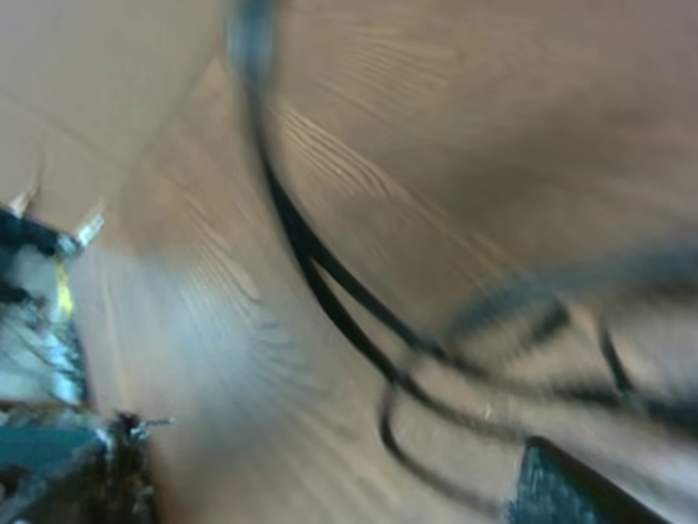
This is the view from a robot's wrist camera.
> How far off is the surface at (64, 124) from whoever took this picture?
30.3 inches.
> Find the depth of the surface at (297, 283).
19.2 inches.
> depth of the surface at (128, 44)
29.7 inches.
> Depth ordering question: the surface at (486, 360) in front of the surface at (191, 223) relative to the camera? (yes/no)
Yes.
> Depth to the surface at (188, 136), please.
30.2 inches.
> Is the camera more than 50 inches away from the surface at (263, 282)? (yes/no)
No.
> Give the 3D distance separating the surface at (191, 223) and the surface at (486, 360).
17.1 inches.
